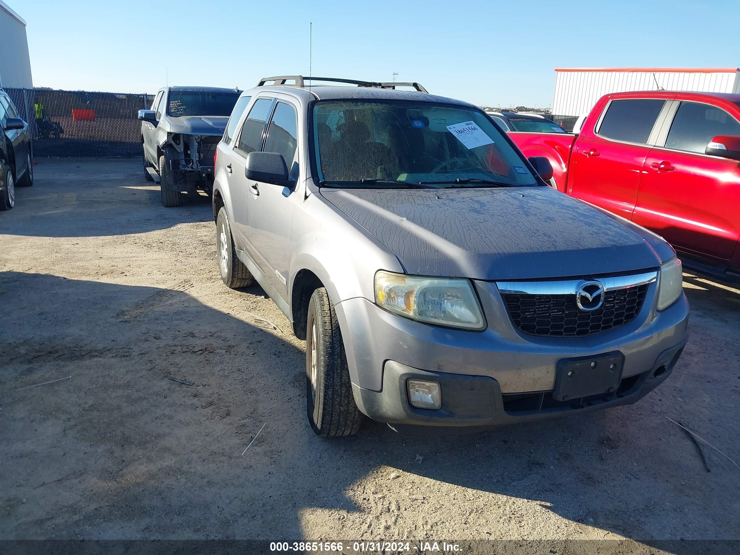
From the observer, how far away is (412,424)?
8.47 feet

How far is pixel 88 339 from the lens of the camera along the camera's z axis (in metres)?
4.30

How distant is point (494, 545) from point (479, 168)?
225 centimetres

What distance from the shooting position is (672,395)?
147 inches

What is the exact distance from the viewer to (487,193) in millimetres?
3473

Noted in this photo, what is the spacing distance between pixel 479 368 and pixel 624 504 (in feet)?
3.30

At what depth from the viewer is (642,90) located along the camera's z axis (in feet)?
21.1

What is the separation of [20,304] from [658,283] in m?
4.80

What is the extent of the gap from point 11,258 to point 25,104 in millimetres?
13701

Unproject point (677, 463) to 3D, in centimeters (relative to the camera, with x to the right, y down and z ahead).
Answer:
(155, 94, 302)

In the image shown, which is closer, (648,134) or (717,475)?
(717,475)

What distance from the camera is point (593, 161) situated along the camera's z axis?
21.3 feet

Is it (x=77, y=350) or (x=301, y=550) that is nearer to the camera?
(x=301, y=550)

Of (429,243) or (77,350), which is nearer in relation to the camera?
(429,243)

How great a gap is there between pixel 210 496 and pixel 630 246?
2.23 meters

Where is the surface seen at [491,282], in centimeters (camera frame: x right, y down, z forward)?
(50, 2, 246)

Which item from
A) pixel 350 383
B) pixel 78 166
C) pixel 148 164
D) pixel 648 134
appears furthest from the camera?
pixel 78 166

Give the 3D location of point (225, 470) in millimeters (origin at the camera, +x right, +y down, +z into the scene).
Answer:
(-689, 923, 2869)

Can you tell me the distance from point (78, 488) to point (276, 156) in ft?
6.43

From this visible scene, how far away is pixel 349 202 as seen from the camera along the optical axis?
3.12 m

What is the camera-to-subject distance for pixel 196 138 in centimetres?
900

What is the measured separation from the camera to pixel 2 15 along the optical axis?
23.2m

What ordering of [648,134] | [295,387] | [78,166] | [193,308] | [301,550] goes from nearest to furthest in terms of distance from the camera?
[301,550] < [295,387] < [193,308] < [648,134] < [78,166]
